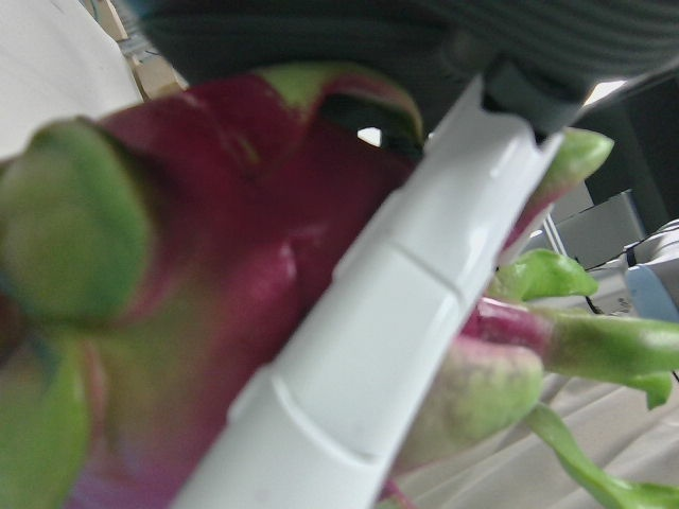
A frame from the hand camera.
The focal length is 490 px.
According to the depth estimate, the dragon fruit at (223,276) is 7.6cm from the camera.
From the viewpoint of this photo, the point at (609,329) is 11.8cm away.
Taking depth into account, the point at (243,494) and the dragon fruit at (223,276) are 3.1cm apart.
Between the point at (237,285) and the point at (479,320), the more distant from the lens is the point at (479,320).
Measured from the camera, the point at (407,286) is 6.6cm away.
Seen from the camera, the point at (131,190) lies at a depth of 7.5cm.
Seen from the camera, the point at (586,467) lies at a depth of 14.1cm.
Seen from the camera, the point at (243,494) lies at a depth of 5.8cm.
